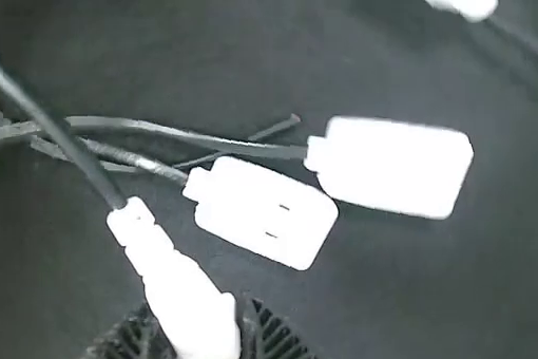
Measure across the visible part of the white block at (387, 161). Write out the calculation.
Real size: about 3.4 cm
Edges: (380, 209), (394, 122)
Apparent size = sqrt((394 - 380)^2 + (209 - 122)^2) = 88 px
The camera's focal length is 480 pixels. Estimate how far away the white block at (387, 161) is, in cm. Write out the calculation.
Depth = focal length * real size / apparent size = 480 * 3.4 / 88 = 18.5 cm
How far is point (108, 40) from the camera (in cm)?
17.6
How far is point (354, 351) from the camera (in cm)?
22.9
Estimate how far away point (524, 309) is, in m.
0.225
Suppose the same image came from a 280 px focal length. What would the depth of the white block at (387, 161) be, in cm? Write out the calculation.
Depth = focal length * real size / apparent size = 280 * 3.4 / 88 = 10.8 cm
